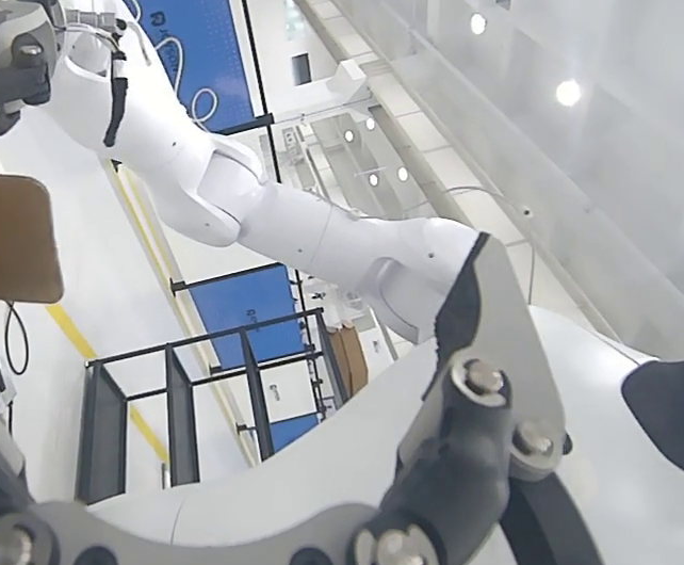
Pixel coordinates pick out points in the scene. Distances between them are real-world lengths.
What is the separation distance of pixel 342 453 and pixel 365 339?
1.713 m

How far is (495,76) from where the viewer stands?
5090 millimetres

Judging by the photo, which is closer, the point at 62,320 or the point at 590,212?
the point at 62,320

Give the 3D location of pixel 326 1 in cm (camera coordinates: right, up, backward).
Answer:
(-12.6, 352.6, -618.5)

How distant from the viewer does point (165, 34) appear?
2691 mm

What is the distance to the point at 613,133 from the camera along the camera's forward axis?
4418 mm

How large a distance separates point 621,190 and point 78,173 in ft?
13.706

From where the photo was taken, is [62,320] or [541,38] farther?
[541,38]

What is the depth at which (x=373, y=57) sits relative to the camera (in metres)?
6.136

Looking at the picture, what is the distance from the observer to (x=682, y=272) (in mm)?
4477

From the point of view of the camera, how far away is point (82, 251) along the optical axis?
2337 millimetres

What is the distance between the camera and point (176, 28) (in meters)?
2.696

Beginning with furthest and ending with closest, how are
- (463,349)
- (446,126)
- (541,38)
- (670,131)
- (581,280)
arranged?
(446,126) → (581,280) → (541,38) → (670,131) → (463,349)

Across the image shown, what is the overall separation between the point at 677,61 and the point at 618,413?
4255 millimetres

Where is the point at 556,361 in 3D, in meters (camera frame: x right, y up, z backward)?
(0.162, -0.059, -0.451)

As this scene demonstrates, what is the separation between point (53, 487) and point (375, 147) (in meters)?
5.229

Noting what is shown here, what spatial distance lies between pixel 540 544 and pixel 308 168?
5892mm

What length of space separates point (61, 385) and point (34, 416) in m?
0.244

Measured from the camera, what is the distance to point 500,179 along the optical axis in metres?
5.529

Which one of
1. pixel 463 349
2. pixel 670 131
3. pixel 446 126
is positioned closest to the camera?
pixel 463 349

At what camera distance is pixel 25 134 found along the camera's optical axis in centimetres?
196.3

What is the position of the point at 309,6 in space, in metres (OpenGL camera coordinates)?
(-0.332, 3.394, -6.036)

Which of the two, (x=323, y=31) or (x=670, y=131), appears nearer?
(x=670, y=131)
